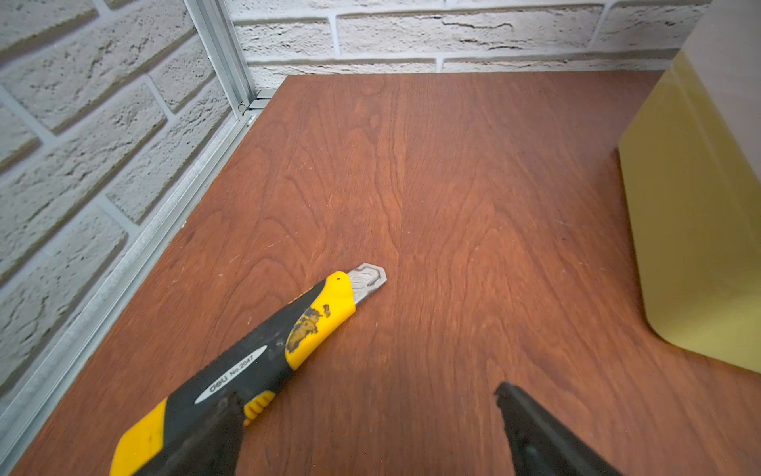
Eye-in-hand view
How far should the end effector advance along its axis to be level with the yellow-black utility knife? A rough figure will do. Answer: approximately 3 cm
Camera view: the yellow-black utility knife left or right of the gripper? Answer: left
